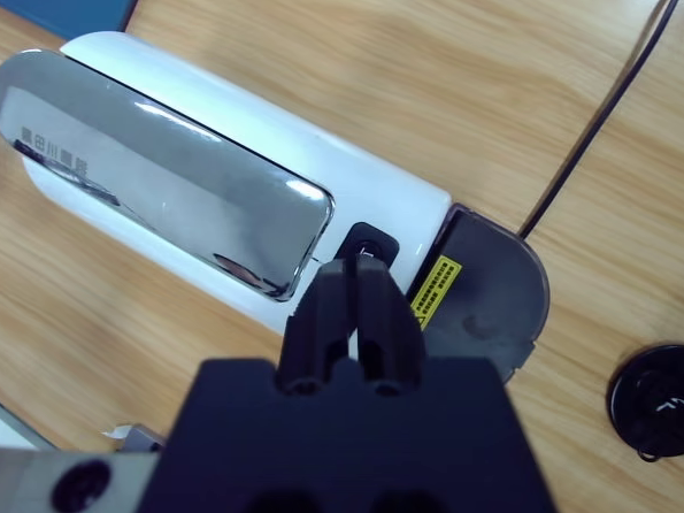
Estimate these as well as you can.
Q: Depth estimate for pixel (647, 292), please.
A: Its depth is about 0.309 m.
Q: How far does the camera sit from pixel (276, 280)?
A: I'd say 0.139 m.
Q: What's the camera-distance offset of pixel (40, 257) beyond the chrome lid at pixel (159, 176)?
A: My estimate is 0.285 m.
